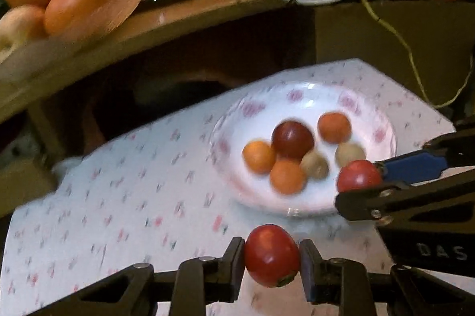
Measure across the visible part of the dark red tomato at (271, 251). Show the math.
True span ≈ 3.1 cm
Opposite edges: (268, 224), (275, 286)
Span in pixels = √((275 - 268)² + (286 - 224)²) = 62 px
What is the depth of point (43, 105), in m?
0.286
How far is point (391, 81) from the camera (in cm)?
38.6
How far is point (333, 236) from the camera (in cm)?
24.0
